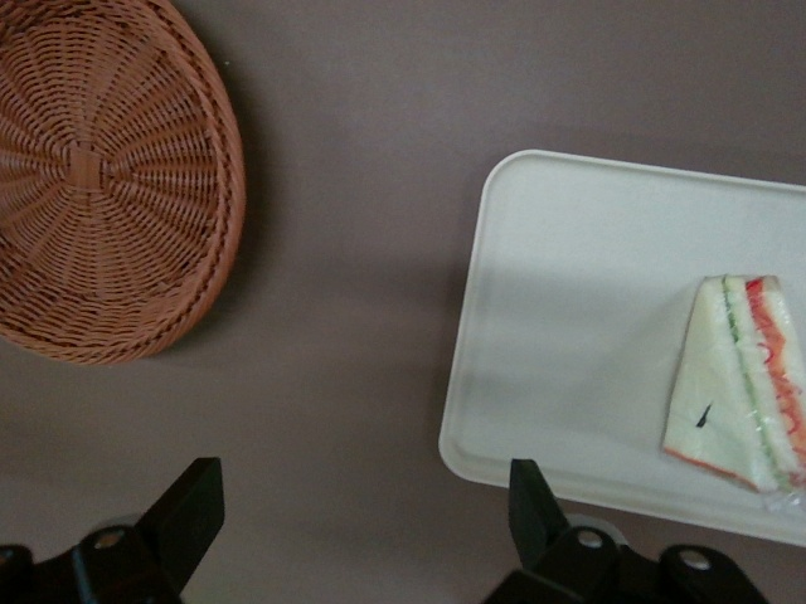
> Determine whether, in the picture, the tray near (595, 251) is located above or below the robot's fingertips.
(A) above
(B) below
(A)
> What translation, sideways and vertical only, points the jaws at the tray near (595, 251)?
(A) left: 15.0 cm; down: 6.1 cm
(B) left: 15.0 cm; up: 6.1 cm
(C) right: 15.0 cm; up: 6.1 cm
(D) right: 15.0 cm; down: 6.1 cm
(C)
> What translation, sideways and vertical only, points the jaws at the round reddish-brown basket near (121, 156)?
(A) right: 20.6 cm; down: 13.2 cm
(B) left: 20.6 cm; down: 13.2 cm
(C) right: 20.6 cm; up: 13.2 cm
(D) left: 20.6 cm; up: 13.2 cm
(D)
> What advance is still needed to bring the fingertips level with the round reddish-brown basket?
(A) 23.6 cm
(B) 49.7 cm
(A)
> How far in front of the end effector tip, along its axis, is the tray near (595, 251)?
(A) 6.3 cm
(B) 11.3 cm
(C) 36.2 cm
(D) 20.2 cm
(D)
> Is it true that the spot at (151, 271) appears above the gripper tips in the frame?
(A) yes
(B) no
(A)
